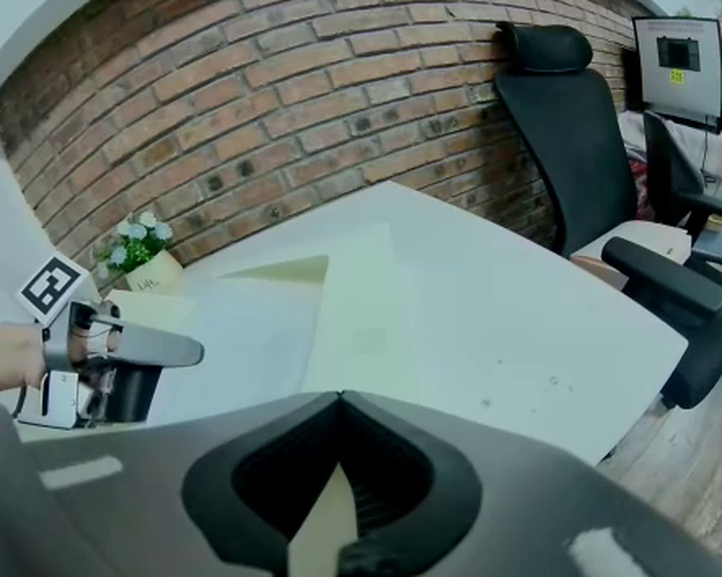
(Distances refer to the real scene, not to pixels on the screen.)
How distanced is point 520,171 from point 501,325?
30.67 inches

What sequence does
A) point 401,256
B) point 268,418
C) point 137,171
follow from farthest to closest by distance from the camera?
point 137,171, point 401,256, point 268,418

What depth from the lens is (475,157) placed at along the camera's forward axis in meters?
0.625

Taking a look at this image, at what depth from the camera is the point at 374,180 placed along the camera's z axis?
1.898ft

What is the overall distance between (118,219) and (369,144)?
0.641 meters

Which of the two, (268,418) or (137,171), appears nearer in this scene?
(268,418)

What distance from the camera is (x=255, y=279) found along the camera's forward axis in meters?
0.284

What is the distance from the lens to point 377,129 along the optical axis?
1.696 ft

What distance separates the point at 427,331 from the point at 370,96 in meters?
0.541

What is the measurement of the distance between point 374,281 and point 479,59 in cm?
74.0

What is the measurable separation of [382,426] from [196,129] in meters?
0.609

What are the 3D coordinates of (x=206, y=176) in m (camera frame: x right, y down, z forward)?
(-0.343, -0.246, 0.452)

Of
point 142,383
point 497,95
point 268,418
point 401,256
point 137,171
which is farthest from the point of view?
point 497,95

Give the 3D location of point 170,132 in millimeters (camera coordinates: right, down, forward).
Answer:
(-405, -329, 376)

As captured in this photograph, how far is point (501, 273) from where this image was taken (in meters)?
0.232

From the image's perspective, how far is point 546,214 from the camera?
0.837 meters

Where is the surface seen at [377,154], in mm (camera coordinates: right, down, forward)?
(43, -326, 546)

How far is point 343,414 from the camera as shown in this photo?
100mm

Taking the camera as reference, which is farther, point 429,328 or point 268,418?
point 429,328

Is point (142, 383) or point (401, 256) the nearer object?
point (142, 383)

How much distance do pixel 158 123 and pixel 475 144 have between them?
2.618 ft

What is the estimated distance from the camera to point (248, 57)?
351 millimetres

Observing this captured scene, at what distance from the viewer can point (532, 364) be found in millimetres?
155
